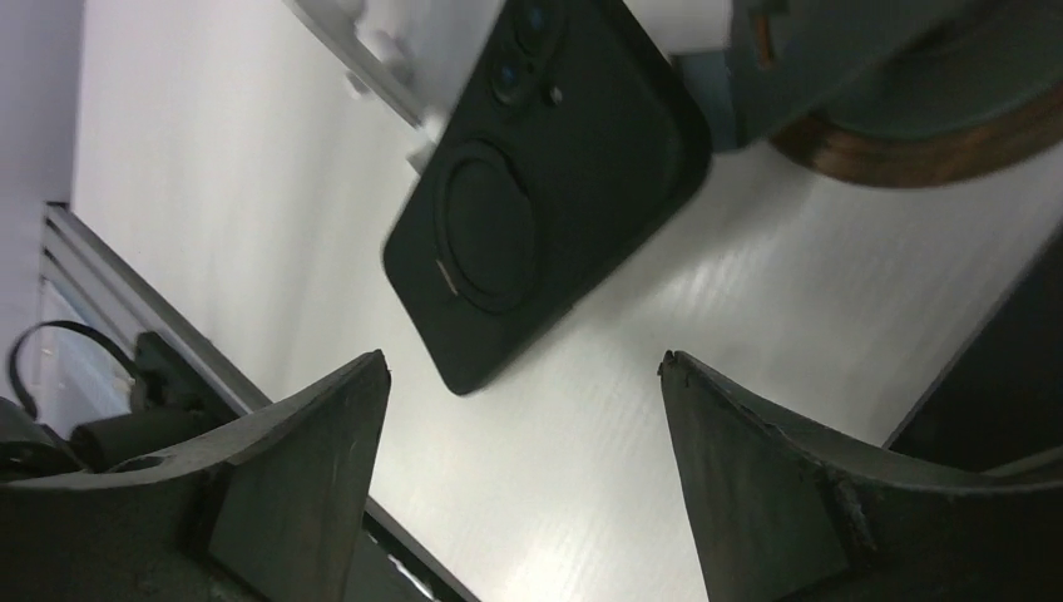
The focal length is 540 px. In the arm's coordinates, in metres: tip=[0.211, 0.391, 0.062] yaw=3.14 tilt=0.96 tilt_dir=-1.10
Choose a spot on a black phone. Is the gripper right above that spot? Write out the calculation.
Black phone: pixel (565, 166)
Going straight down, the gripper lands at: (607, 341)
Gap right in the image ≈ 0.012 m (as if seen from straight overhead; perspective puts the point's pixel left of the landing spot)
Gap up in the image ≈ 0.053 m
Image right, in the arm's axes = (cos(yaw), sin(yaw)) = (cos(3.14), sin(3.14)) = (-1.000, 0.002)
Image up, in the arm's axes = (-sin(yaw), cos(yaw)) = (-0.002, -1.000)
Move = gap right * image right + gap up * image up = 0.012 * (-1.000, 0.002) + 0.053 * (-0.002, -1.000) = (-0.012, -0.053) m
New position = tip + move = (0.211, 0.391) + (-0.012, -0.053) = (0.199, 0.338) m
Length of the move = sqrt((-0.012)^2 + (-0.053)^2) = 0.054 m
Lined up (within 0.02 m)? 0.054 >= 0.02, so no
